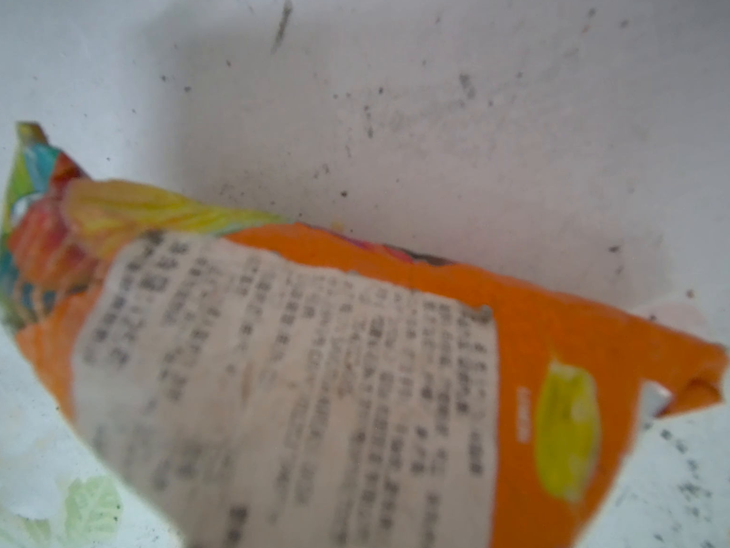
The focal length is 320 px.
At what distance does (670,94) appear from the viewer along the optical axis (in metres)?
0.071

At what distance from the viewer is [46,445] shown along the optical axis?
0.141 m

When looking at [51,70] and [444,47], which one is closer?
[444,47]

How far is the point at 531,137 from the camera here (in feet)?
0.257

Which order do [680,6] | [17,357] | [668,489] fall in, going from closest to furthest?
[680,6] < [668,489] < [17,357]

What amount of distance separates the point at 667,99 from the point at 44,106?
17.2cm

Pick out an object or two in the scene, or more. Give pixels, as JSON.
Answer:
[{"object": "orange-and-white packet", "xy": [560, 340]}]

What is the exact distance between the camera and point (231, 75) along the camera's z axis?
0.295 ft

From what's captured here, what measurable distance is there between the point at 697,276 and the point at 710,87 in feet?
0.129

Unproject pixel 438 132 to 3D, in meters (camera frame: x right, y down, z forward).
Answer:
(0.019, -0.033, 0.082)

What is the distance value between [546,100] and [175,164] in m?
0.103

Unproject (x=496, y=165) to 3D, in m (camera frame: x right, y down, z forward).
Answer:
(0.033, -0.025, 0.081)

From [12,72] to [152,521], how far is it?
16.7 cm

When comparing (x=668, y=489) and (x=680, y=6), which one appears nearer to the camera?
(x=680, y=6)

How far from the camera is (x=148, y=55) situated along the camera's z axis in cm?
9.3

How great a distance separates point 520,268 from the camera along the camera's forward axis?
0.085 m

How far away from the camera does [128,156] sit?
3.99 inches

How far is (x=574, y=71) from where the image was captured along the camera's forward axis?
0.243ft
